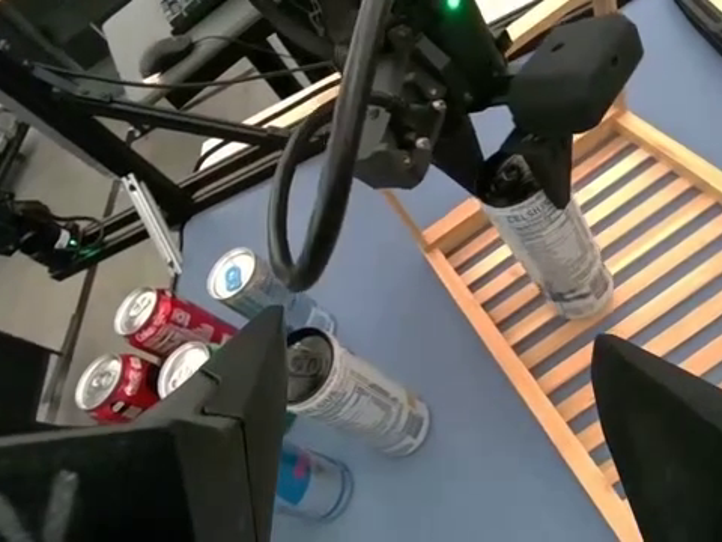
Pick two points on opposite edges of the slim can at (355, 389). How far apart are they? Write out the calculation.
Actual size: about 4.9 cm
Edge pixels: (339, 428), (367, 363)
Size in pixels = sqrt((367 - 339)^2 + (428 - 363)^2) = 71 px
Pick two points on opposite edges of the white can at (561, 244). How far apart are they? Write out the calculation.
Actual size: about 5.1 cm
Edge pixels: (525, 268), (588, 228)
Size in pixels = sqrt((588 - 525)^2 + (268 - 228)^2) = 75 px
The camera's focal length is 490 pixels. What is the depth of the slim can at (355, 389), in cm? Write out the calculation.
Depth = focal length * actual size / size in pixels = 490 * 4.9 / 71 = 33.8 cm
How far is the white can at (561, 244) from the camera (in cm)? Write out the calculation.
Depth = focal length * actual size / size in pixels = 490 * 5.1 / 75 = 33.3 cm
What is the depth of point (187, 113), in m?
0.65
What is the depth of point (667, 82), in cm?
51.8
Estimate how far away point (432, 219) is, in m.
0.56
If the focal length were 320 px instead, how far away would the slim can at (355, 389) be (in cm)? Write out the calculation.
Depth = focal length * actual size / size in pixels = 320 * 4.9 / 71 = 22.1 cm
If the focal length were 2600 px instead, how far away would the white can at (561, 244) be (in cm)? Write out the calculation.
Depth = focal length * actual size / size in pixels = 2600 * 5.1 / 75 = 176.8 cm
